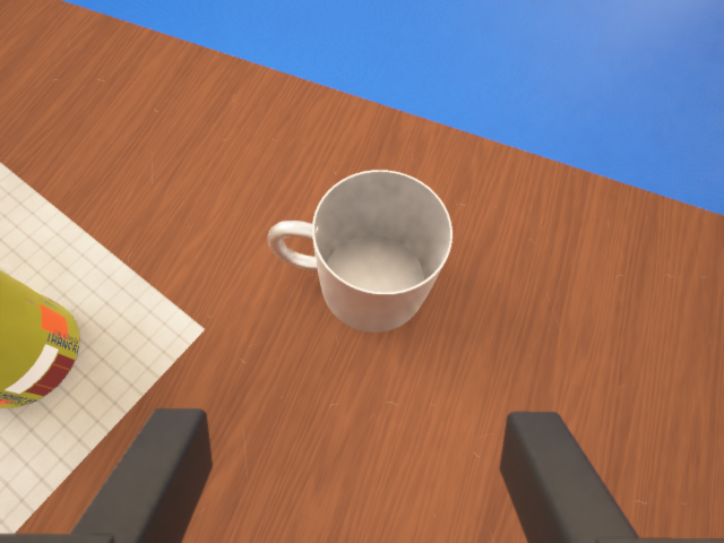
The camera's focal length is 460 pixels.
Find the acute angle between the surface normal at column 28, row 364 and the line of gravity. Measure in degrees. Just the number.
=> 90
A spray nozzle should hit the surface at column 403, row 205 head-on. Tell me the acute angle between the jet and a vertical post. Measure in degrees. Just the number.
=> 89
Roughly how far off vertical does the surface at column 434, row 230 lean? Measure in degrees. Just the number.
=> 0
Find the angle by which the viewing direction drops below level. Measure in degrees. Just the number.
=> 67
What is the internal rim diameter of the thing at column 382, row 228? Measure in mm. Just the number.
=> 79
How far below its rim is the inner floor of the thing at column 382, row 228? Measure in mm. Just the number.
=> 81
